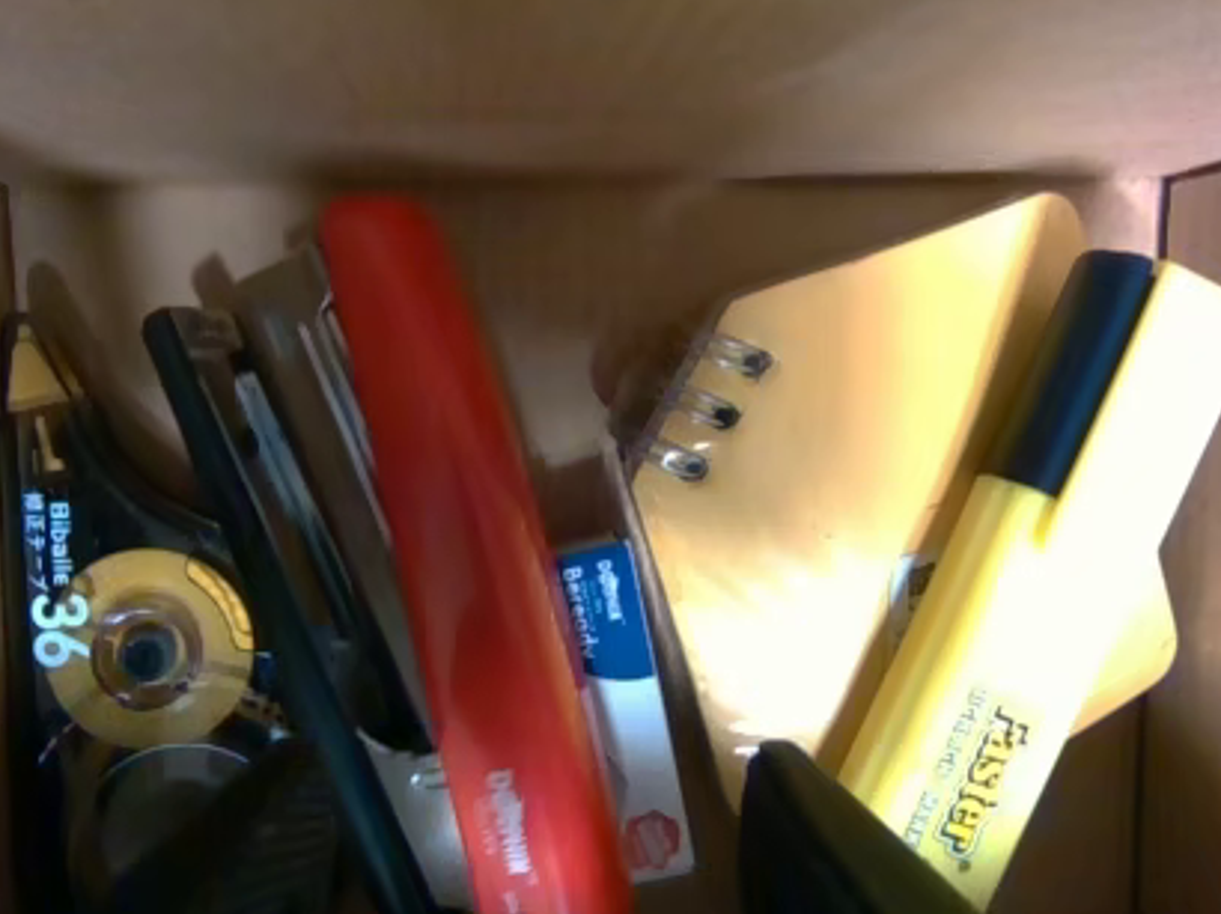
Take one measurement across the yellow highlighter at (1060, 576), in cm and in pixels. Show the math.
Actual size ≈ 2.3 cm
Edge pixels: (955, 528), (1125, 607)
Size in the image = √((1125 − 955)² + (607 − 528)²) = 187 px
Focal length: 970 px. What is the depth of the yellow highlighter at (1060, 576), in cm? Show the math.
Depth = focal length × actual size / size in the image = 970 × 2.3 / 187 = 11.9 cm
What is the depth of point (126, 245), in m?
0.14
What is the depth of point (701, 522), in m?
0.14
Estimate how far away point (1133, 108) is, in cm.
11.4
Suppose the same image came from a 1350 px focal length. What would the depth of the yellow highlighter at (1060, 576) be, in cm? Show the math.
Depth = focal length × actual size / size in the image = 1350 × 2.3 / 187 = 16.6 cm
